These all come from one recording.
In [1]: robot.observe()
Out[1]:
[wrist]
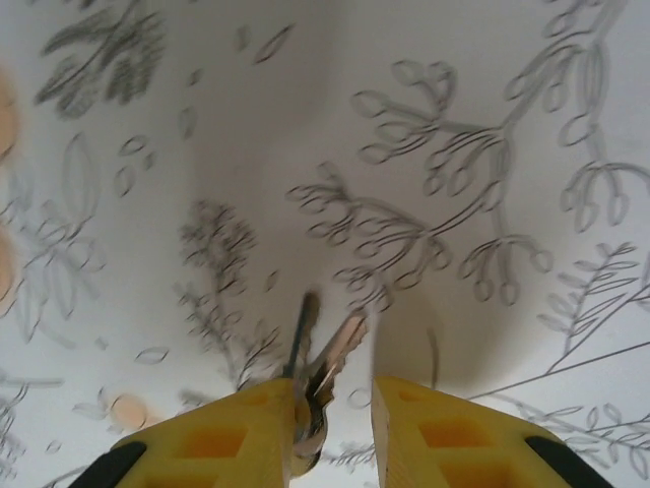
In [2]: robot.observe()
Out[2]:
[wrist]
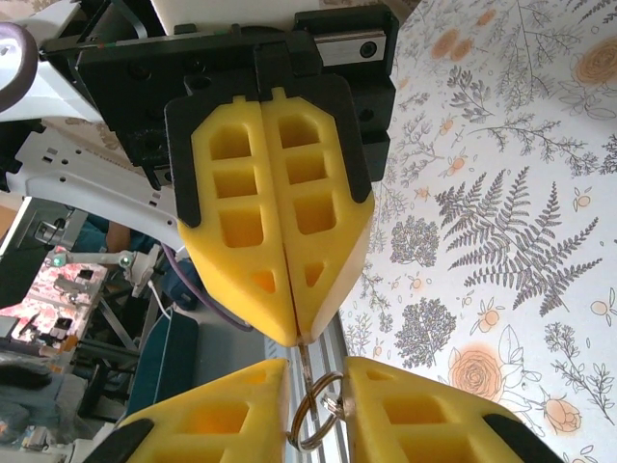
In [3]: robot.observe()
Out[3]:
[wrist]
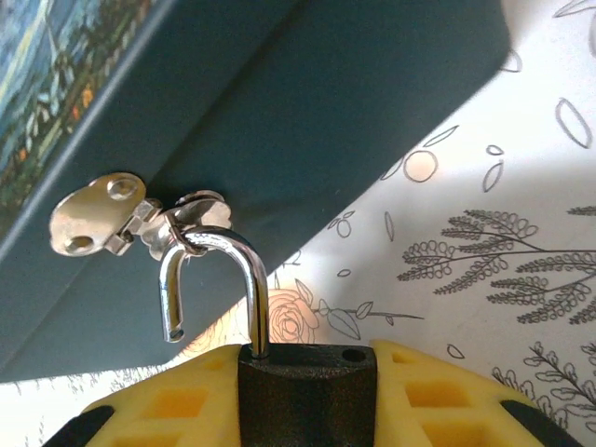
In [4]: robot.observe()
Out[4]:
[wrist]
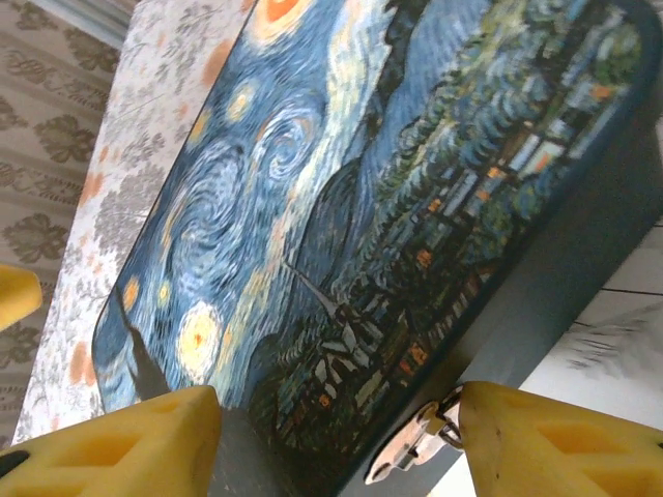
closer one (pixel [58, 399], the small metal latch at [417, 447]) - The small metal latch at [417, 447].
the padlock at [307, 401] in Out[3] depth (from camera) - 75 millimeters.
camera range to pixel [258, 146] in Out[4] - 118 millimeters.
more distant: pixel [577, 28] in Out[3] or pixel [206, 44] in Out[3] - Pixel [577, 28] in Out[3].
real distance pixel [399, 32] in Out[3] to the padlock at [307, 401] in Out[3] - 76 millimeters.
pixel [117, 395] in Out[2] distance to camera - 2562 millimeters.
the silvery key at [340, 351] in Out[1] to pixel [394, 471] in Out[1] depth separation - 30 millimeters.
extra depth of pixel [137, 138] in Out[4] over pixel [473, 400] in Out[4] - 325 millimeters.
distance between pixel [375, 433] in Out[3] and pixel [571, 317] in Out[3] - 48 millimeters.
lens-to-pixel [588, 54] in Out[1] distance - 67 millimeters.
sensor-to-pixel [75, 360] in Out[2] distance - 2967 millimeters.
